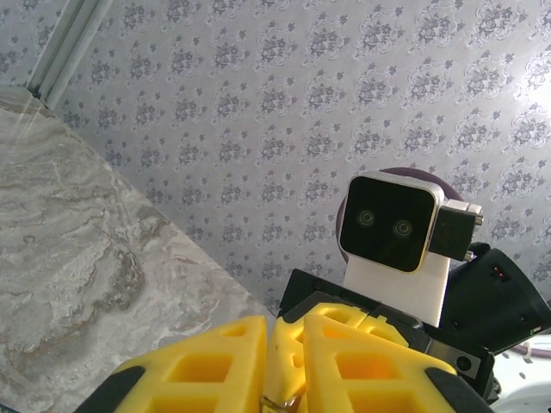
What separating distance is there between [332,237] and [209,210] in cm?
26.1

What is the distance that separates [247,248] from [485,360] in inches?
23.48

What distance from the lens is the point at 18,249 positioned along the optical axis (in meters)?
0.411

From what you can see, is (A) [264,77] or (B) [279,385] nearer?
(B) [279,385]

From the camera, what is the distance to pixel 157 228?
61.6 cm

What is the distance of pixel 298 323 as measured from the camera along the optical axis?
0.129 meters

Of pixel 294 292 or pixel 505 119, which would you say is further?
pixel 505 119

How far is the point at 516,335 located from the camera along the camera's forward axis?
0.661 ft

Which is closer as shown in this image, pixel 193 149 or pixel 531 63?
pixel 531 63

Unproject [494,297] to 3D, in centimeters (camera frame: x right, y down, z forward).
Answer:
(13.1, 5.5, 20.3)

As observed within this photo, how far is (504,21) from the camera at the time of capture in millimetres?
507

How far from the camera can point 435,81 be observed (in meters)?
0.551

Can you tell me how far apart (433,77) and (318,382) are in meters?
0.599

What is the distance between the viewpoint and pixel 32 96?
0.619 m

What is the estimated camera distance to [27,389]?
1.069ft

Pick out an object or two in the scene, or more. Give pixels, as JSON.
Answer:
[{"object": "key", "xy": [281, 401]}]

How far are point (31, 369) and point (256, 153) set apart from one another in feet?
1.515

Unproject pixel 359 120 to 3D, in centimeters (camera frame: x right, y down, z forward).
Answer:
(14.1, -15.2, 59.6)
